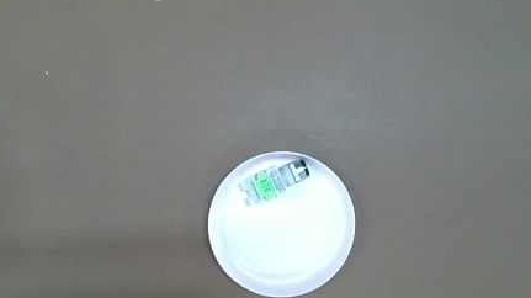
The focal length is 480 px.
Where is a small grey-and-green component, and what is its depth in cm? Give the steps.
Location: (266, 184)
Edges: (247, 193), (307, 168)
Size in the image = sqrt((307 - 247)^2 + (193 - 168)^2) = 65 px
Real size: about 7.9 cm
Depth = focal length * real size / size in the image = 480 * 7.9 / 65 = 58.3 cm
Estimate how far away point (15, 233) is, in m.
0.621
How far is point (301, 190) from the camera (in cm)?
60.9
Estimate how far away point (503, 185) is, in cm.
60.6
